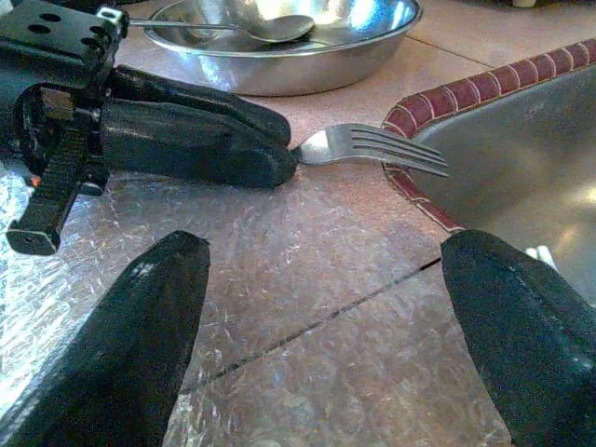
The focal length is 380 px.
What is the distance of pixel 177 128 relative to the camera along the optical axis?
127mm

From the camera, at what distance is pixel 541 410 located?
63 mm

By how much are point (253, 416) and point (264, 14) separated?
282mm

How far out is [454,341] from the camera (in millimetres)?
96

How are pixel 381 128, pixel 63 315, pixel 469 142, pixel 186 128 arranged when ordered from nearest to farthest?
pixel 63 315
pixel 186 128
pixel 381 128
pixel 469 142

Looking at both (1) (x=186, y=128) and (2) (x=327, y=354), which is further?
(1) (x=186, y=128)

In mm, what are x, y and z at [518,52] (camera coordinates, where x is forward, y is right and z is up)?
(260, 154, 116)

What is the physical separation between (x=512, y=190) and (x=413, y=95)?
15.3 cm

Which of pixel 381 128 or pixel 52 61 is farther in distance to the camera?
pixel 381 128

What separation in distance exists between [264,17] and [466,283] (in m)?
0.27

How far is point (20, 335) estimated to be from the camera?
10.3 centimetres

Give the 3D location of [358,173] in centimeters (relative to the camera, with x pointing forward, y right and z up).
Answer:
(15.8, 2.6, 1.9)

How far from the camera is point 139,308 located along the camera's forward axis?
6.6 cm

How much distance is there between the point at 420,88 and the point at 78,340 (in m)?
0.22

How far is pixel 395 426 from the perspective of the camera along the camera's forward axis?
8.2 centimetres

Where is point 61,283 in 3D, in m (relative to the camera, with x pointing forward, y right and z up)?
(0.116, -0.073, -0.020)

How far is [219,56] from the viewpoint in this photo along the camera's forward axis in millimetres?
185

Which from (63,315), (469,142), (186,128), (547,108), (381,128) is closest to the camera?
(63,315)

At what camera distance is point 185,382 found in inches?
3.62

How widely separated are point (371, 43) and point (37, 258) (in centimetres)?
17.7

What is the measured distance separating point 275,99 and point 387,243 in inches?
4.81

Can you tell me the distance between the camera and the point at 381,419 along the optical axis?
83 mm
